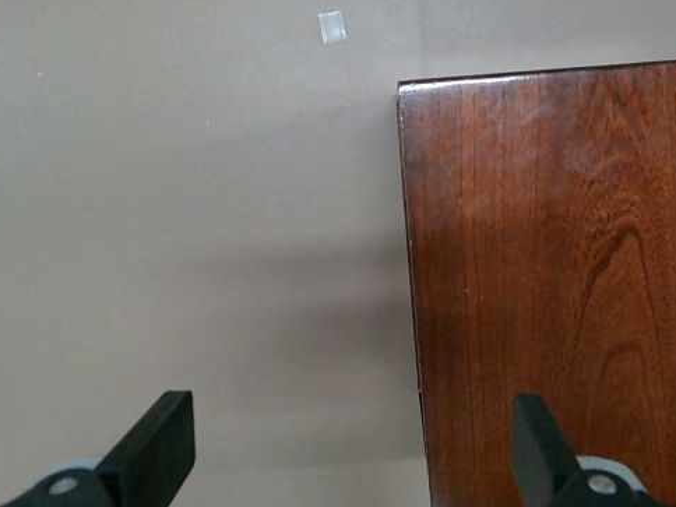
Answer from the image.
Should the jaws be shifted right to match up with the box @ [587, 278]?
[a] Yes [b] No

a

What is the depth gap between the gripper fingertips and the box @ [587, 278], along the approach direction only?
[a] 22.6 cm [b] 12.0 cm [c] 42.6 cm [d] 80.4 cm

a

